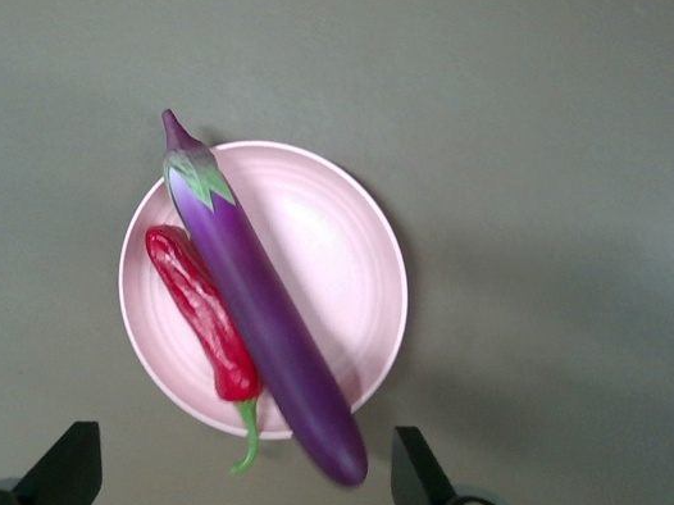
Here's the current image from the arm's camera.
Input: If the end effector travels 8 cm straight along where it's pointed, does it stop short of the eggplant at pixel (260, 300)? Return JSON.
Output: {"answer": true}
